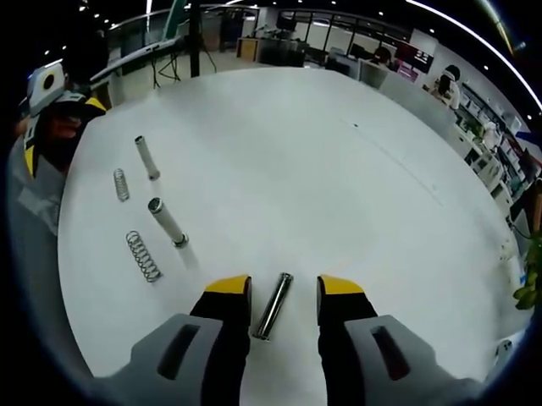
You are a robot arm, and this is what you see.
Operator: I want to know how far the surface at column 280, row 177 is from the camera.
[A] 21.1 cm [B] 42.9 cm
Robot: [A] 21.1 cm
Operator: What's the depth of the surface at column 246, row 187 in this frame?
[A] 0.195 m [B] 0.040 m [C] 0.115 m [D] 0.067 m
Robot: [A] 0.195 m
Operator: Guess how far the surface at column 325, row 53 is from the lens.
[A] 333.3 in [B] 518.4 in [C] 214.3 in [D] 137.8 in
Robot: [D] 137.8 in
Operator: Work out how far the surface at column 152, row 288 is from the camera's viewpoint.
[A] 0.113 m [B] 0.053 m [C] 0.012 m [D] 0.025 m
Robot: [A] 0.113 m
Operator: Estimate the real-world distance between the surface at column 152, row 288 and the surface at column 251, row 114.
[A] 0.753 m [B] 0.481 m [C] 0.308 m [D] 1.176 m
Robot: [C] 0.308 m
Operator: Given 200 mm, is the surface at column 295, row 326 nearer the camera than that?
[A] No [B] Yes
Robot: [B] Yes
